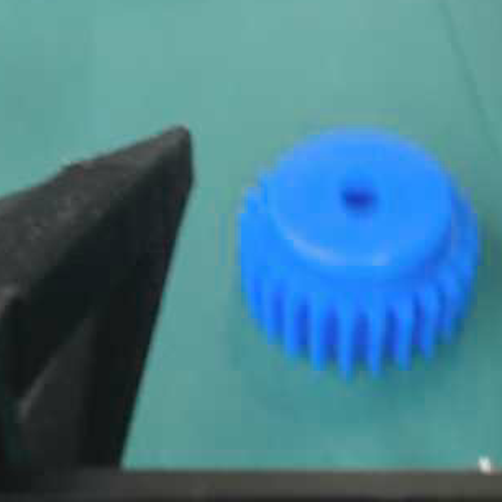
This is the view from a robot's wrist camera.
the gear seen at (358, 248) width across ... 3.1 inches
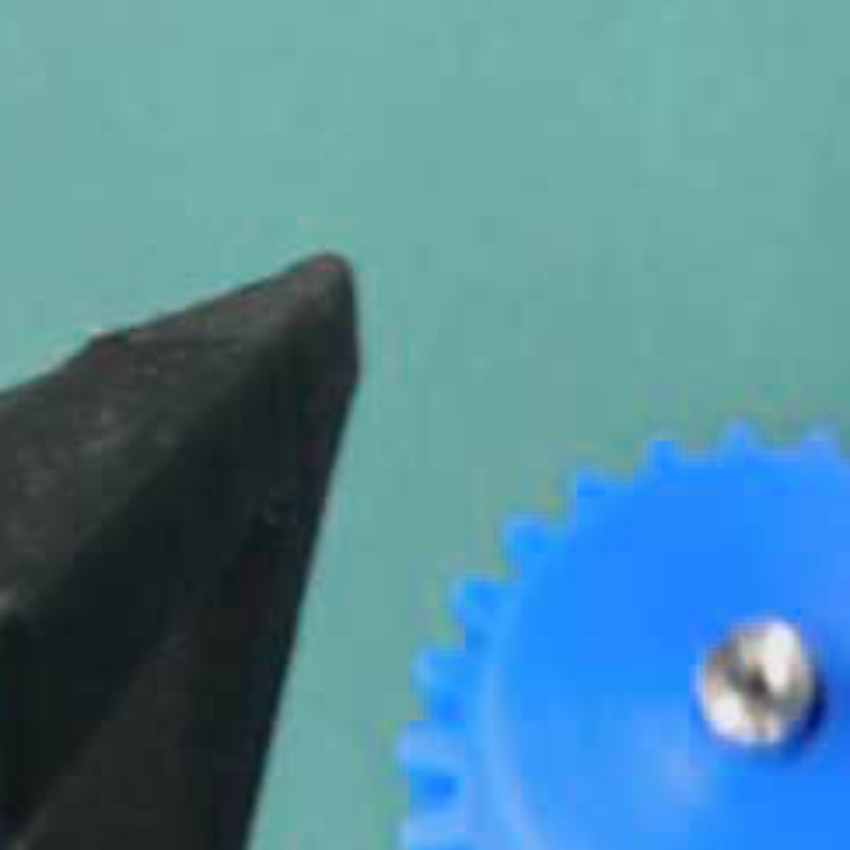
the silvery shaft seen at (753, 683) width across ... 0.5 inches
